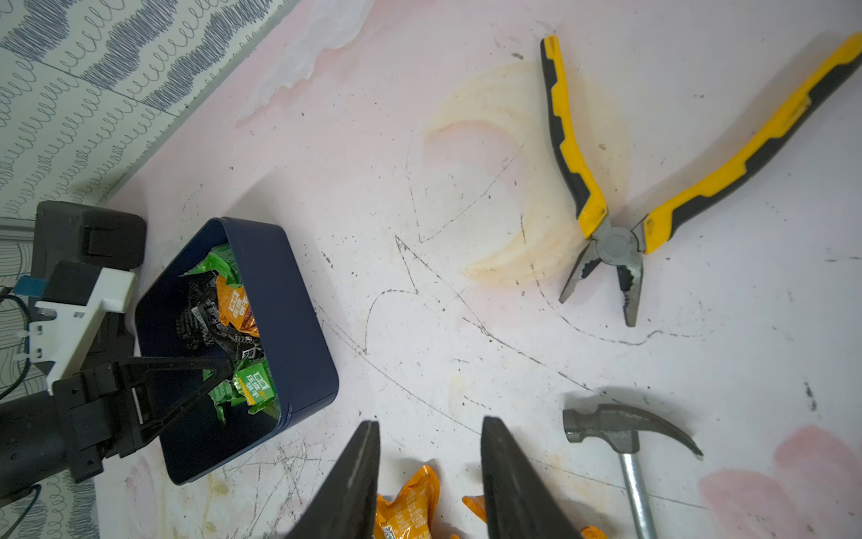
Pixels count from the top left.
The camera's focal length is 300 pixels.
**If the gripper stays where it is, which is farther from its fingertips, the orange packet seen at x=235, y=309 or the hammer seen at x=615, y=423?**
the orange packet

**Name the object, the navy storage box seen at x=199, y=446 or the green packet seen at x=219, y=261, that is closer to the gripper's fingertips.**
the green packet

